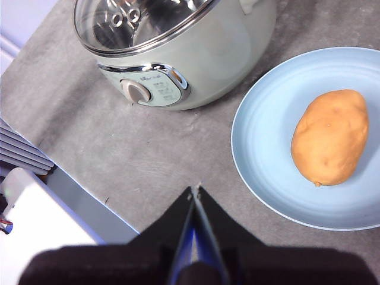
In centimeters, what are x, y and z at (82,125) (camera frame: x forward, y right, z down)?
(47.6, -19.9, -3.0)

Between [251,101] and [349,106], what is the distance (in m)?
0.11

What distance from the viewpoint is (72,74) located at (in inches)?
21.78

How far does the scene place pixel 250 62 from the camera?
328 mm

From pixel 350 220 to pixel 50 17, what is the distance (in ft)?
2.64

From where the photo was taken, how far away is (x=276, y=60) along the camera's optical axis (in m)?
0.36

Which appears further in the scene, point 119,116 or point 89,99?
point 89,99

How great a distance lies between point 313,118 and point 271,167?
0.252 ft

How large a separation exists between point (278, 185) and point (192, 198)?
0.20 metres

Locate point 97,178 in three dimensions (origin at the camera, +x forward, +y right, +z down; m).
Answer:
(0.410, -0.149, 0.057)

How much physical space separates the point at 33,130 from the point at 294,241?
511 millimetres

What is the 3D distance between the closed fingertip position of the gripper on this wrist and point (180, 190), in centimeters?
21.3

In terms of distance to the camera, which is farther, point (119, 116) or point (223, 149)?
point (119, 116)

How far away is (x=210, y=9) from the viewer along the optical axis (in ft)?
0.84

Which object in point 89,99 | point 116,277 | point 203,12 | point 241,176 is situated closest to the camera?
point 116,277

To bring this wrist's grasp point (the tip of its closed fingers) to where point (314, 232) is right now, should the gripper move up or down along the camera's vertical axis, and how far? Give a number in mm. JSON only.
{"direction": "down", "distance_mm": 63}

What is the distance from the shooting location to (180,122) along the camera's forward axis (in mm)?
386

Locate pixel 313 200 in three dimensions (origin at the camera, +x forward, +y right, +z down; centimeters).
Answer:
(27.1, 11.9, 5.9)

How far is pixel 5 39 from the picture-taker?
111.9cm

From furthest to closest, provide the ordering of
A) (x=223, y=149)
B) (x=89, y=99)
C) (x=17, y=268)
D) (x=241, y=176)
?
(x=89, y=99)
(x=17, y=268)
(x=223, y=149)
(x=241, y=176)

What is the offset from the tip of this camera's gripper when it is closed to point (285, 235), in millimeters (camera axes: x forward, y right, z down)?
(139, 92, 69)

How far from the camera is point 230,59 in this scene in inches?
12.01

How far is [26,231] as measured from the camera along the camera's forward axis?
0.42m

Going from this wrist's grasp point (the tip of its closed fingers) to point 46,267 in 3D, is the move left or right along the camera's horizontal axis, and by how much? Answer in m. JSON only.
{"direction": "left", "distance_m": 0.029}

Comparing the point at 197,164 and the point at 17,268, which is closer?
the point at 197,164

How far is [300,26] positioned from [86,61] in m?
0.41

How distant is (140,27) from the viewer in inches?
15.73
